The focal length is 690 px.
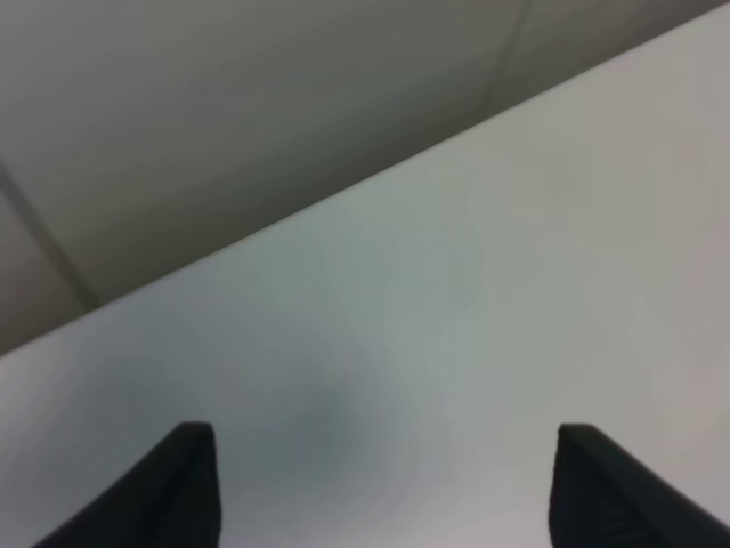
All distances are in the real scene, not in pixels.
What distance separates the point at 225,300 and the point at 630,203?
164 mm

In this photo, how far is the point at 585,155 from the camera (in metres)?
0.283

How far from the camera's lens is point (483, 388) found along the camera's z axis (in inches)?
9.51

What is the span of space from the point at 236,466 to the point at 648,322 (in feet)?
0.522

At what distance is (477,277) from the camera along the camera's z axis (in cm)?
25.9

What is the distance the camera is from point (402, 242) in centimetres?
25.8

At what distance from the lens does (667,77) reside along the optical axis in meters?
0.301

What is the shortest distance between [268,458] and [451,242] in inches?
4.04

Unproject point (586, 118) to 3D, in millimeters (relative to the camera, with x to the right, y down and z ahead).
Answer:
(92, -64, 288)

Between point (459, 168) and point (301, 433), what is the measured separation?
118mm

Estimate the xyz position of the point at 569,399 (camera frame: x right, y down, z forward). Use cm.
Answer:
(7.3, 4.5, 24.7)

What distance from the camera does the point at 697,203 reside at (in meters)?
0.284

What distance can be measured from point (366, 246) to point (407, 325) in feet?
0.109

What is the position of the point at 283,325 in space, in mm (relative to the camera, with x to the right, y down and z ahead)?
(-27, 19, 239)

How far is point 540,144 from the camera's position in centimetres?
28.1

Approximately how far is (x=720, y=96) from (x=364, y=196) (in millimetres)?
166

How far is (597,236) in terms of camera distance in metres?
0.272

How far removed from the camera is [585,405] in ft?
0.813
